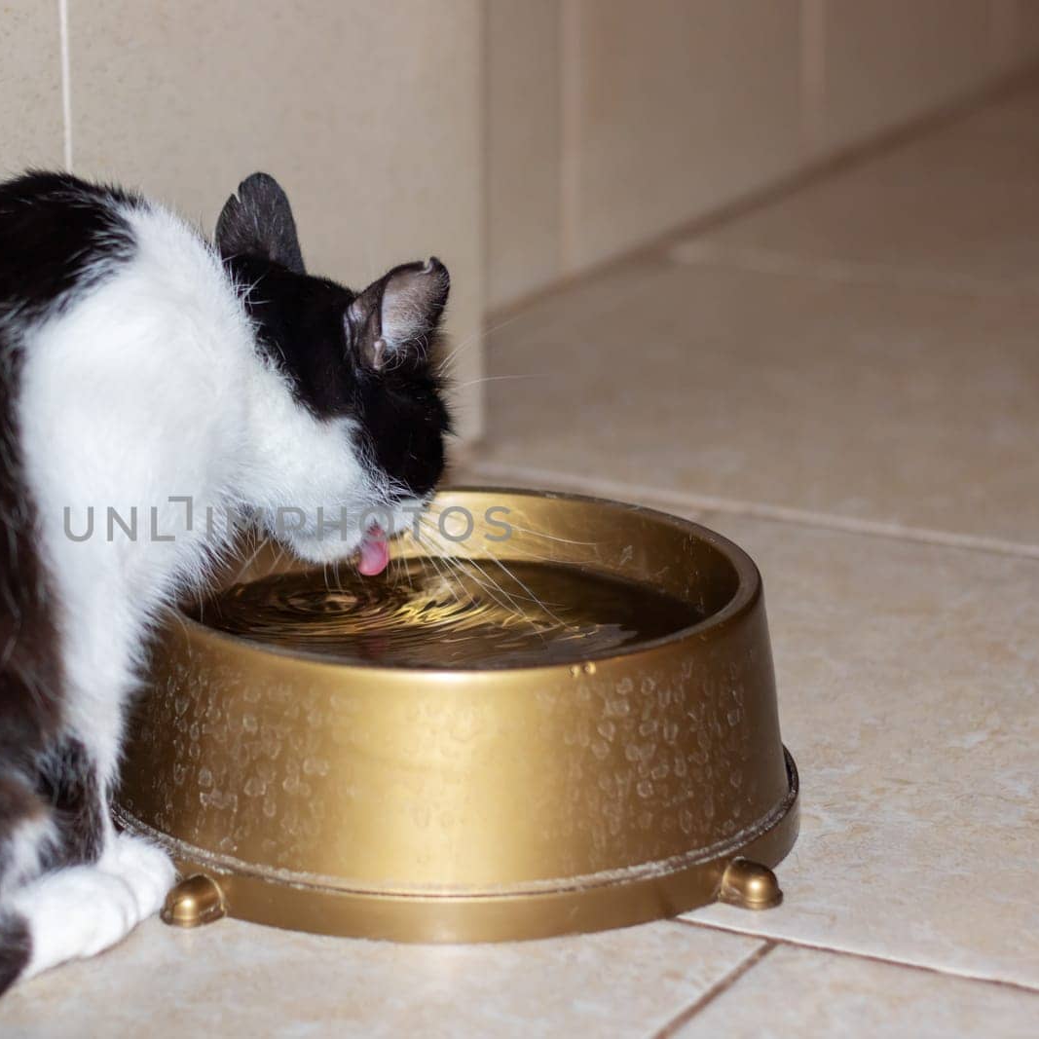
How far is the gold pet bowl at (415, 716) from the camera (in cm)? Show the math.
Edge pixels: (123, 767), (797, 767)
Physical size ≈ 21.5 cm
Size in pixels = 797 - 123 = 674 px
Focal length ≈ 4480 px
Depth = focal length * physical size / size in pixels = 4480 * 21.5 / 674 = 142.9 cm
